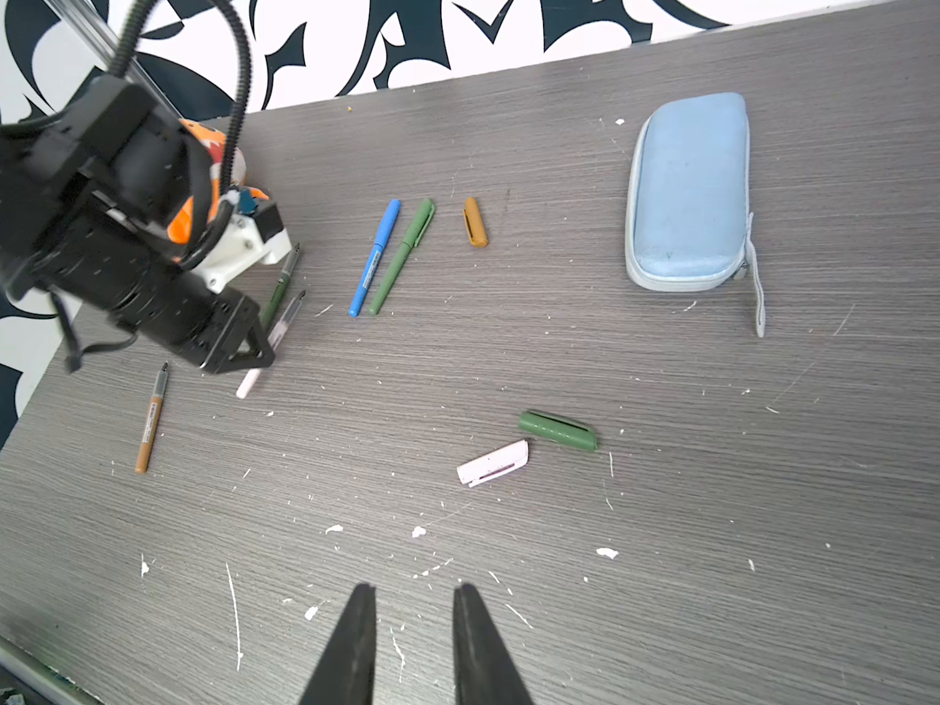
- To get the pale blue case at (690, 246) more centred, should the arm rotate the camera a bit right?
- yes
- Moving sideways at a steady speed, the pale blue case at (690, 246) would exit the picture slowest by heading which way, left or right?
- left
